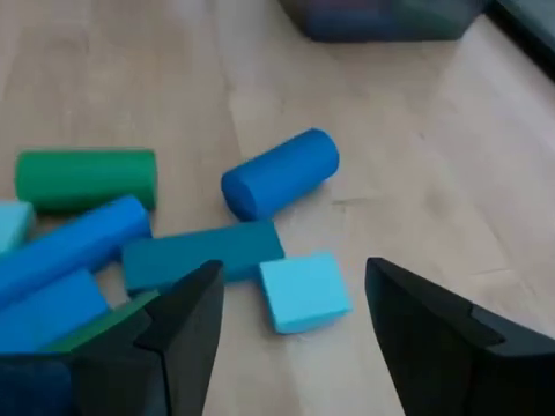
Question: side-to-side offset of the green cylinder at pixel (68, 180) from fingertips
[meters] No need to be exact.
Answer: left 0.10

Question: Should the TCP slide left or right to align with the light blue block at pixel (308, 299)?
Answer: right

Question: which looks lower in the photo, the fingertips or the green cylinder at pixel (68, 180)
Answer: the fingertips

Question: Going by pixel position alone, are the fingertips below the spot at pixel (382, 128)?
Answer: yes

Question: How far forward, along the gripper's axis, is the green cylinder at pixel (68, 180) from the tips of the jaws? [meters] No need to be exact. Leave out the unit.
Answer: 0.07

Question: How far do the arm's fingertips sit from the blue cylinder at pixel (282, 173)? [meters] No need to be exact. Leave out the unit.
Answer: 0.09

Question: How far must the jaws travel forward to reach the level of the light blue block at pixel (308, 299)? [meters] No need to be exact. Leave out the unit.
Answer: 0.04

